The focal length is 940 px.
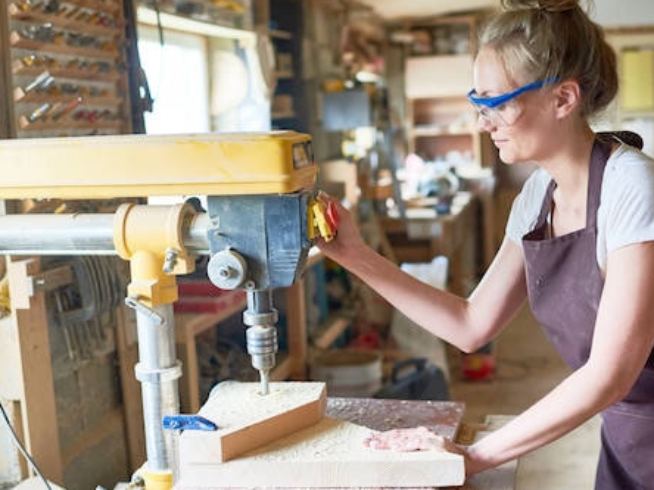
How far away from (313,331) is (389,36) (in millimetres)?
3981

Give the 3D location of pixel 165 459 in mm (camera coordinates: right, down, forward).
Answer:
(-246, 329, 1450)

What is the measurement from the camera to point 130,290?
1391mm

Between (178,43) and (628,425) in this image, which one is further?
(178,43)

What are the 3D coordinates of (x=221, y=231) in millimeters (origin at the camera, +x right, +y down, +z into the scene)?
(-148, -19, 1339)

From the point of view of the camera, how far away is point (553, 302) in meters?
1.60

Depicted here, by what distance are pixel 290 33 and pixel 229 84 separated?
0.78 metres

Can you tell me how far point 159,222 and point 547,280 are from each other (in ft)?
2.18

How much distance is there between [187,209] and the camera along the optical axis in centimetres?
138

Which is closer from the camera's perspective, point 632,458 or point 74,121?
point 632,458

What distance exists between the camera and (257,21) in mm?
4394

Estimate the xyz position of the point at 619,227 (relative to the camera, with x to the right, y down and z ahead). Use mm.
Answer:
(434, -26, 1383)

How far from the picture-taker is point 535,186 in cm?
171

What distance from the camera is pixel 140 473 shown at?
5.02 ft

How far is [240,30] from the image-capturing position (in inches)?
159

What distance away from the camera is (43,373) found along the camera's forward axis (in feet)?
7.41

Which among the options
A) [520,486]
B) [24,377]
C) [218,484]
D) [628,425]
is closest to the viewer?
[218,484]

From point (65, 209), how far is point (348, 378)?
206 centimetres

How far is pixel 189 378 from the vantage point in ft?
9.62

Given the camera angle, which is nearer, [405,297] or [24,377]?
[405,297]

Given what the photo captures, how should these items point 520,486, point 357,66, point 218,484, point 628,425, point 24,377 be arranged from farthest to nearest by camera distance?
point 357,66 → point 520,486 → point 24,377 → point 628,425 → point 218,484

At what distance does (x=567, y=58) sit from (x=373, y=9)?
551 centimetres

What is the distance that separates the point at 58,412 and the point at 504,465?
136cm
